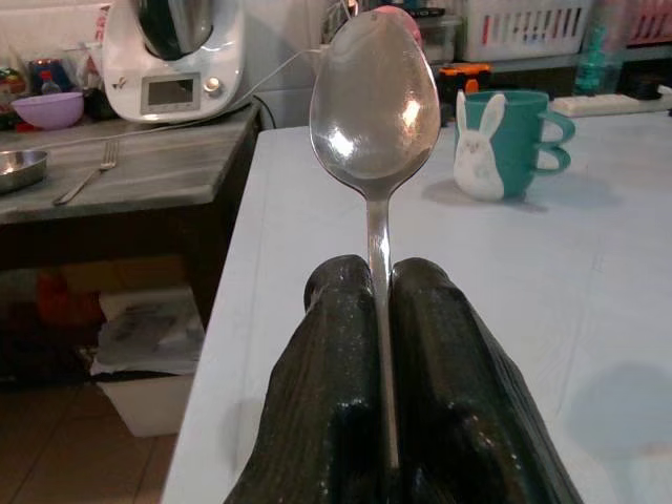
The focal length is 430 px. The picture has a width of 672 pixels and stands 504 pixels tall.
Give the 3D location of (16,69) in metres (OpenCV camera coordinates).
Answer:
(-0.745, -0.410, 1.002)

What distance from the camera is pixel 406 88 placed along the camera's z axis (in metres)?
0.124

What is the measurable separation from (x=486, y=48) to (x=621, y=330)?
2.203ft

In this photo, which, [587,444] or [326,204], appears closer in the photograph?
[587,444]

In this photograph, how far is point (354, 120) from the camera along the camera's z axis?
0.125 m

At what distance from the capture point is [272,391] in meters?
0.063

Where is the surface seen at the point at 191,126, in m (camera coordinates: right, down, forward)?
(-0.286, -0.238, 0.856)

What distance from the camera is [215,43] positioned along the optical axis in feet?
2.840

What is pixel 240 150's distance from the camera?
723 millimetres

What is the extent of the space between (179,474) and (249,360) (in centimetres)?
7.0

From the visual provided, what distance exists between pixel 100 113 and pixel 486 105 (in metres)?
0.943

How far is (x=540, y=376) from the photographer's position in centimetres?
21.4

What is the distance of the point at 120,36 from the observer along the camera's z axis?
34.55 inches

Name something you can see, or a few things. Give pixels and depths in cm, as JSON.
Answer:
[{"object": "metal spoon", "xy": [374, 116], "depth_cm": 12.3}]

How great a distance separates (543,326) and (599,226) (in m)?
0.157

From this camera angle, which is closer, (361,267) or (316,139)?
(361,267)

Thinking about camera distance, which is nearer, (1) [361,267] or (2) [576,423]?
(1) [361,267]

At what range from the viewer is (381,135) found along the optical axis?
0.123 metres
